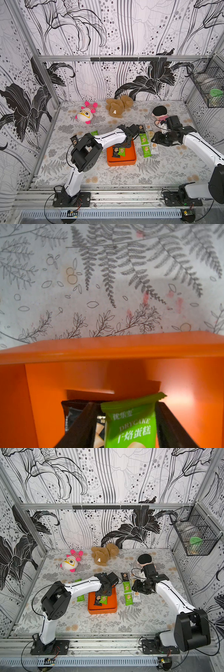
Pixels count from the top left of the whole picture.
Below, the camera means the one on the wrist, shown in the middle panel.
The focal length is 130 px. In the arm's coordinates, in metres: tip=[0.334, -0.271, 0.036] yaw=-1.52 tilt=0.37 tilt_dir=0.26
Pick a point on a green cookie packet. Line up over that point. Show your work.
Green cookie packet: at (131, 426)
Where the gripper would land: (124, 405)
Offset right in the image ≈ 0.006 m
Offset up in the image ≈ -0.014 m
Image right, in the arm's axes = (cos(yaw), sin(yaw)) = (cos(-1.52), sin(-1.52)) = (0.051, -0.999)
Image up, in the arm's axes = (-sin(yaw), cos(yaw)) = (0.999, 0.051)
Move = offset right · image right + offset up · image up = 0.006 · (0.051, -0.999) + (-0.014) · (0.999, 0.051) = (-0.014, -0.007) m
Goal = tip + move = (0.334, -0.271) + (-0.014, -0.007) = (0.320, -0.278) m
Length of the move = √((-0.014)² + (-0.007)²) = 0.016 m
Lined up before moving (within 0.02 m)? 0.016 < 0.02, so yes
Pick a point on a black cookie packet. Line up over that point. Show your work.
Black cookie packet: at (69, 415)
Where the gripper would land: (124, 405)
Offset right in the image ≈ -0.049 m
Offset up in the image ≈ -0.017 m
Image right, in the arm's axes = (cos(yaw), sin(yaw)) = (cos(-1.52), sin(-1.52)) = (0.051, -0.999)
Image up, in the arm's axes = (-sin(yaw), cos(yaw)) = (0.999, 0.051)
Move = offset right · image right + offset up · image up = -0.049 · (0.051, -0.999) + (-0.017) · (0.999, 0.051) = (-0.019, 0.048) m
Goal = tip + move = (0.334, -0.271) + (-0.019, 0.048) = (0.315, -0.223) m
Length of the move = √((-0.019)² + 0.048²) = 0.052 m
Lined up before moving (within 0.02 m)? 0.052 ≥ 0.02, so no
